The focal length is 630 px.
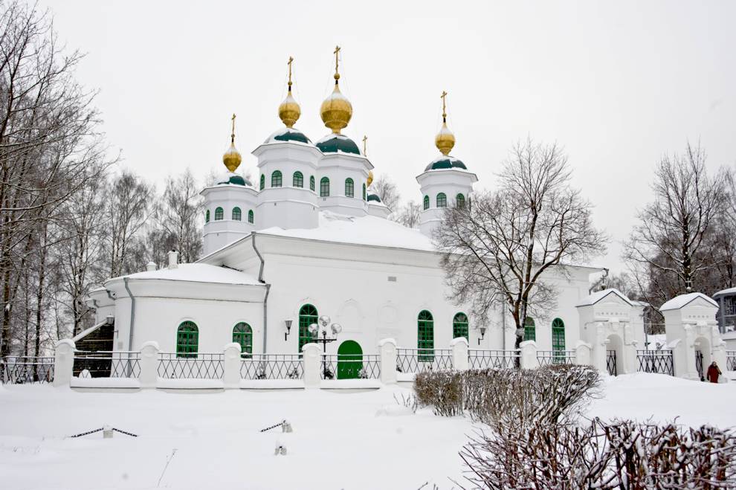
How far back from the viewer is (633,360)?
19062 mm

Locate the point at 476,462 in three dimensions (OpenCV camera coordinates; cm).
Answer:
(119, 240, 692)

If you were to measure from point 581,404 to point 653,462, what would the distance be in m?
7.42

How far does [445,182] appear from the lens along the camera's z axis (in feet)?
93.8

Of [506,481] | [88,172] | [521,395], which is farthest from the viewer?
[88,172]

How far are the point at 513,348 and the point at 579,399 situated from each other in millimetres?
14594

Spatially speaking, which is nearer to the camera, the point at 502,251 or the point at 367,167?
the point at 502,251

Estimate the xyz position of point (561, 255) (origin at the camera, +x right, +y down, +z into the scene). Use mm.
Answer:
(6326, 340, 20469)

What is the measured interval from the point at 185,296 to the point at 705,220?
20.6 meters

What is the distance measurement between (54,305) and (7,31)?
18.5 m

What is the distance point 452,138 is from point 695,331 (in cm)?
1416

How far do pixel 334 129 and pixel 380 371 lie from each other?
552 inches

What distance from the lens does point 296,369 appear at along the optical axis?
18047 mm

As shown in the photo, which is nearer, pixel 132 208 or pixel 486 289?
pixel 486 289

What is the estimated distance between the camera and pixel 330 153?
85.0ft

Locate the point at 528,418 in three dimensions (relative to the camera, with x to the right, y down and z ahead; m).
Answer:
(1.50, 1.63, 5.86)

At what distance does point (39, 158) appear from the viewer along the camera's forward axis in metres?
12.5

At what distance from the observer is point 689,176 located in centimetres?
2620

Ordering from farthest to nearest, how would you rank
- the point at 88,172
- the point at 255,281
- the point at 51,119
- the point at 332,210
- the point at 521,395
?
the point at 332,210
the point at 255,281
the point at 88,172
the point at 51,119
the point at 521,395

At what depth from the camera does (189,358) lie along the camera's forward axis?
19.2 m

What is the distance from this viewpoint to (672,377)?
55.0 feet

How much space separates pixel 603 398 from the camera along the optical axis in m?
13.1

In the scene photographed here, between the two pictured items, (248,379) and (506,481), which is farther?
(248,379)
